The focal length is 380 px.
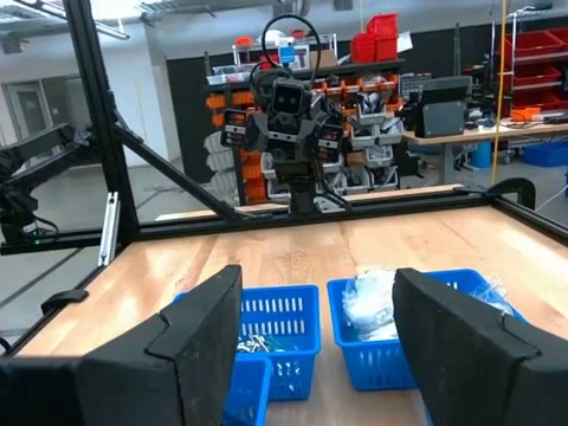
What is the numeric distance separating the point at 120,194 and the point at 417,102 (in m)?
1.951

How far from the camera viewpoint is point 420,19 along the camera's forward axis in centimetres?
440.0

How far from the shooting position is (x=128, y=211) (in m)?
0.749

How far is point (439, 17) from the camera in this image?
172.54 inches

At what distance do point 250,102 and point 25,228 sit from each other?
1.982 meters

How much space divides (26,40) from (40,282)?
337.0 centimetres

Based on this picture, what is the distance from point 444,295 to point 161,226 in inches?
30.68

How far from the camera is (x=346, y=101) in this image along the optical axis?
220.0cm

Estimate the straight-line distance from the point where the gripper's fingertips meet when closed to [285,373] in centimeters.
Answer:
22.8

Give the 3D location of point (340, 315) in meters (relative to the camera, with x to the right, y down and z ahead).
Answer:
(0.054, 0.098, 0.365)

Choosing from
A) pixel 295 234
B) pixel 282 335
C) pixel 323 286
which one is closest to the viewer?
pixel 282 335

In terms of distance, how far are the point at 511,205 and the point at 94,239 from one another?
801 mm

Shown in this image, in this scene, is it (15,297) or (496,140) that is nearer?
(496,140)

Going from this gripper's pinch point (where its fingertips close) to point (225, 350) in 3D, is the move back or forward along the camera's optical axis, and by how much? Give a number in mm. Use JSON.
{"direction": "back", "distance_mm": 25}

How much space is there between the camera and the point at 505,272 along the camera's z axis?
0.492m

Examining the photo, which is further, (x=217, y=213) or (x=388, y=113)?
(x=388, y=113)

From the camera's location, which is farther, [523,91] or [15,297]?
[523,91]

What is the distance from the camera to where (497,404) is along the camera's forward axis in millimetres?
62

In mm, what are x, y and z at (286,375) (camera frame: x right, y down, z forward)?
(2, 132, 309)

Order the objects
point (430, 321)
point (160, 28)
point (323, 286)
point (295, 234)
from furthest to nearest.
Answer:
point (160, 28)
point (295, 234)
point (323, 286)
point (430, 321)

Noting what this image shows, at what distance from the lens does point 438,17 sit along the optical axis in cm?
438.3

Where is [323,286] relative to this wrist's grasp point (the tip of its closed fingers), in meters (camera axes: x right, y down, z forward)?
(0.044, 0.080, 0.402)

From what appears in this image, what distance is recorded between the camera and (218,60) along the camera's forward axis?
3.764 m

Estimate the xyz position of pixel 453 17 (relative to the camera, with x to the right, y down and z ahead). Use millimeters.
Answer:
(1942, -2241, 4375)

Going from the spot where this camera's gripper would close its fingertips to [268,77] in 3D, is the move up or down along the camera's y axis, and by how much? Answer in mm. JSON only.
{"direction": "up", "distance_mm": 242}

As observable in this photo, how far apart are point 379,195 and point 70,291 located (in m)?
0.645

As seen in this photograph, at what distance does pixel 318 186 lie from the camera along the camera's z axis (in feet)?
2.530
